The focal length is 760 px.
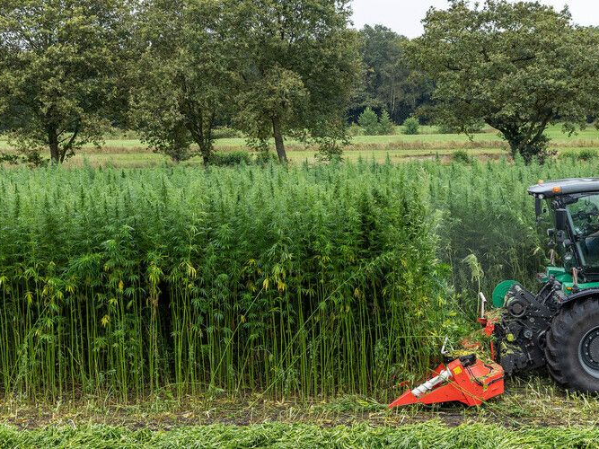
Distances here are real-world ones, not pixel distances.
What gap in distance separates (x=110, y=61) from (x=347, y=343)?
75.4 feet

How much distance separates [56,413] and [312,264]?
2.83m

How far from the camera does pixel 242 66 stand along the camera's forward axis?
1133 inches

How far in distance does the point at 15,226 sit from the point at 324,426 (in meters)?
3.59

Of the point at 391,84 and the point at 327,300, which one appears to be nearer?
the point at 327,300

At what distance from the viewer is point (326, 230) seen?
7313 mm

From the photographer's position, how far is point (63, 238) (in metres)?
7.64

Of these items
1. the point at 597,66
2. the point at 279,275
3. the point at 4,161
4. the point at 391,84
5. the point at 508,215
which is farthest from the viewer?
the point at 391,84

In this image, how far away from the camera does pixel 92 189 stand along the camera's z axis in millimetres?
8462

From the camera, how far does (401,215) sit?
7.39m

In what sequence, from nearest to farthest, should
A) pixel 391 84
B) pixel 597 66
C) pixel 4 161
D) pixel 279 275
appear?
pixel 279 275 < pixel 597 66 < pixel 4 161 < pixel 391 84

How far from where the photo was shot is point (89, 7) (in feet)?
94.8

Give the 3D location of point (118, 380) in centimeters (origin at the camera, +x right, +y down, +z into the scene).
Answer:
(-179, 155, 771)

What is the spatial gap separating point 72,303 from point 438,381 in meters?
3.63

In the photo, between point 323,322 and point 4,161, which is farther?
point 4,161

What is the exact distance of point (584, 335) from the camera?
7.11 meters

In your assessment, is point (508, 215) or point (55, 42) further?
point (55, 42)

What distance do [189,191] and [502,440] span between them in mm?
4199

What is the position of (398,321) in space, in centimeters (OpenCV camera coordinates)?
(97, 96, 746)

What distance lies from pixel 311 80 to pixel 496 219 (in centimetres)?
2023

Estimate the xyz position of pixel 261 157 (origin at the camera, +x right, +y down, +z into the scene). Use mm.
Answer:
(-1381, -2463, 28280)

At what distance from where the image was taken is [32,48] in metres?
28.0

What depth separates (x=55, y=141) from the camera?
96.9 feet
